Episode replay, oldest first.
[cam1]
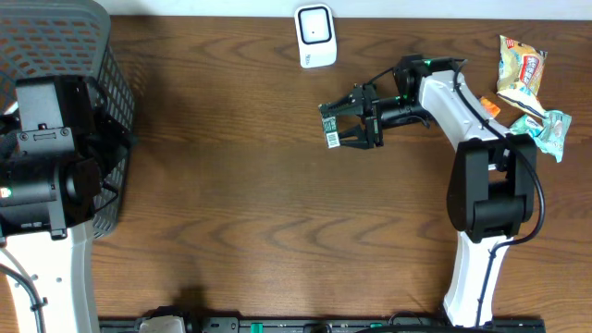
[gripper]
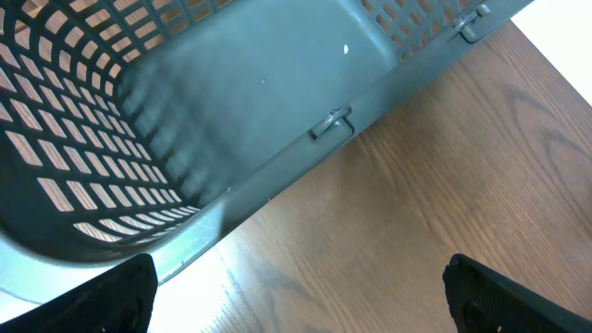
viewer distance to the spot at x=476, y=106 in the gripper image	48 centimetres
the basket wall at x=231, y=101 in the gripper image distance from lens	44 centimetres
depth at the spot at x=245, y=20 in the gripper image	46 centimetres
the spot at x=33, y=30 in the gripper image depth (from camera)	27 centimetres
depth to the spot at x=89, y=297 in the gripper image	7 centimetres
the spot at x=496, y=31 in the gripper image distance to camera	51 centimetres
